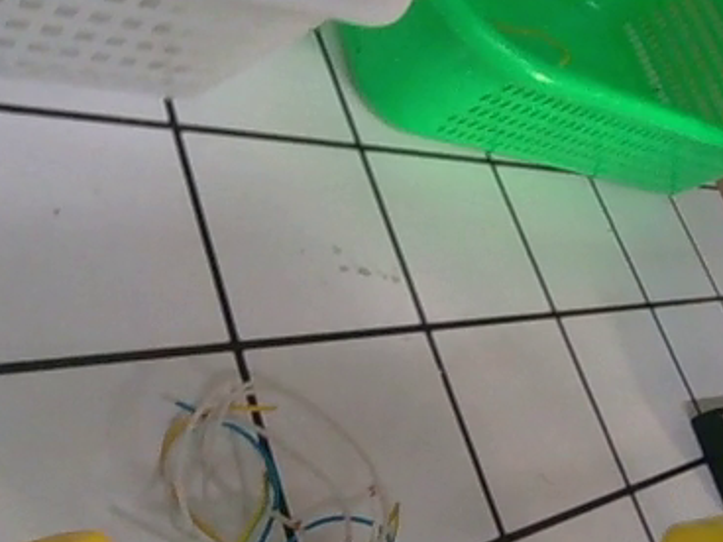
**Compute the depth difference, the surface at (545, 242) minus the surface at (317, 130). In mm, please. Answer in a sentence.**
Relative to the surface at (317, 130), the surface at (545, 242) is further back by 70 mm.

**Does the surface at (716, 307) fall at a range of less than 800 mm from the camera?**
yes

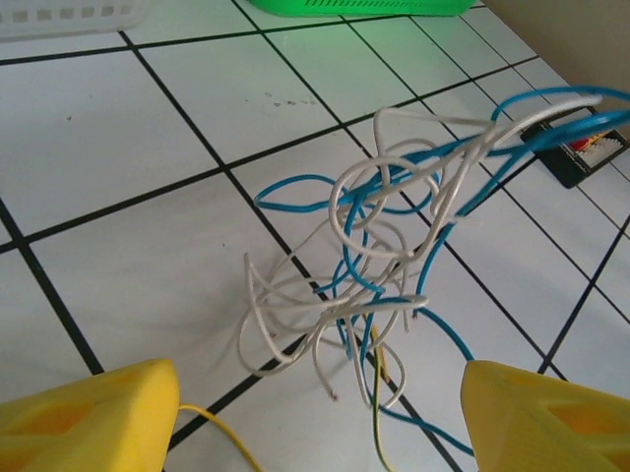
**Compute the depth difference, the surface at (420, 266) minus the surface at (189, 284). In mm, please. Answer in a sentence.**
Relative to the surface at (189, 284), the surface at (420, 266) is further back by 59 mm.

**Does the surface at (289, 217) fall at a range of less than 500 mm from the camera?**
yes

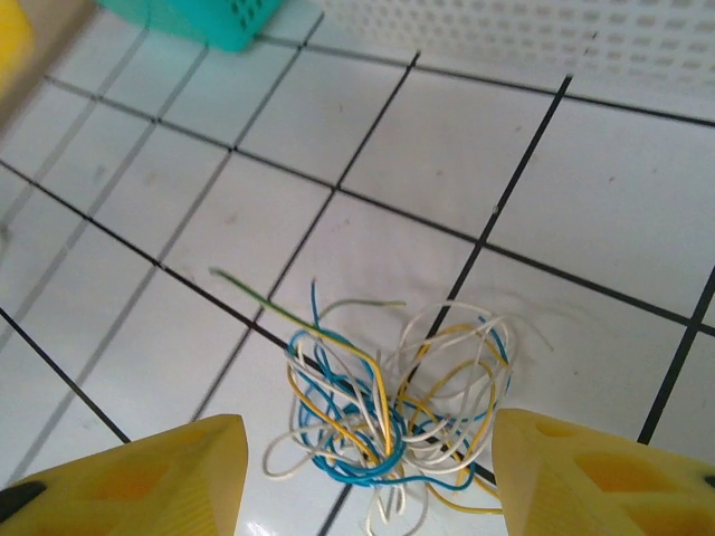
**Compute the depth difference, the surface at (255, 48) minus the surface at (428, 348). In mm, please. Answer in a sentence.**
Relative to the surface at (428, 348), the surface at (255, 48) is further back by 137 mm.

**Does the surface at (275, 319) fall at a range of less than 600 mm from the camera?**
yes

